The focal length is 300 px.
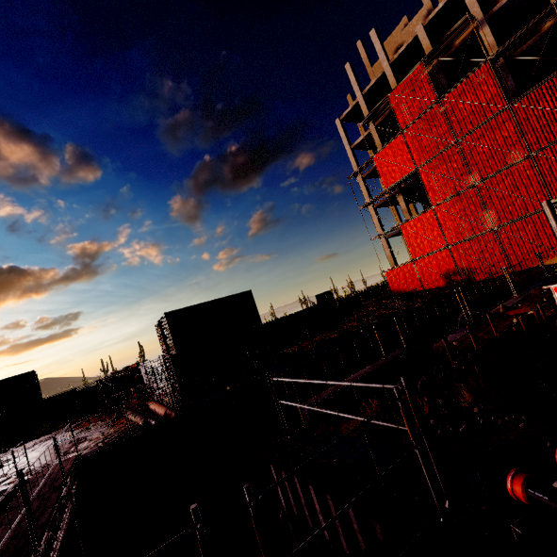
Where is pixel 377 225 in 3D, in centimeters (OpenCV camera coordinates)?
(1204, -636, 3623)

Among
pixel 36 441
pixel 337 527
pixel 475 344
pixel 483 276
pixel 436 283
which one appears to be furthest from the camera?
pixel 436 283

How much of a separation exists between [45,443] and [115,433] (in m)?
9.81

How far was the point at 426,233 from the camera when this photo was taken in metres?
29.3

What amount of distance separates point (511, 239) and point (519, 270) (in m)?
2.48

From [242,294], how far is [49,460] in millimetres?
13054

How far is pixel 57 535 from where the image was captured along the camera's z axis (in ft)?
21.6

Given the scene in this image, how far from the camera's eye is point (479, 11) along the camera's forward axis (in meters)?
24.0

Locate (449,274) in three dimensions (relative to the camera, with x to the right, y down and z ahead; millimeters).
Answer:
(16272, -353, 28221)

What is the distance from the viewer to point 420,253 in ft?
99.0

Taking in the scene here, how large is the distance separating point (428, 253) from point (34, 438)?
36.5 meters

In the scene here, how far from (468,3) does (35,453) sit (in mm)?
43219

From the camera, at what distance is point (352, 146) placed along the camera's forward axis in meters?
37.4

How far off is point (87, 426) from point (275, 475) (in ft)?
63.1

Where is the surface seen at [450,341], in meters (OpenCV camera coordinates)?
(5.64, 2.06, 9.62)

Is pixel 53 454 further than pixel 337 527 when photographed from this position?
Yes

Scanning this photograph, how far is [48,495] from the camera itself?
812 centimetres

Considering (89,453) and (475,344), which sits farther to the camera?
(89,453)

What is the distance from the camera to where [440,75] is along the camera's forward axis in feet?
89.5

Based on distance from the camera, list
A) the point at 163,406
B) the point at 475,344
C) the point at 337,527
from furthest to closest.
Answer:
the point at 163,406 → the point at 475,344 → the point at 337,527

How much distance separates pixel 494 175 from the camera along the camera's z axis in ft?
77.6

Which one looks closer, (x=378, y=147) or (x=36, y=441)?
(x=36, y=441)

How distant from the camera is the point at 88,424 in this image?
784 inches
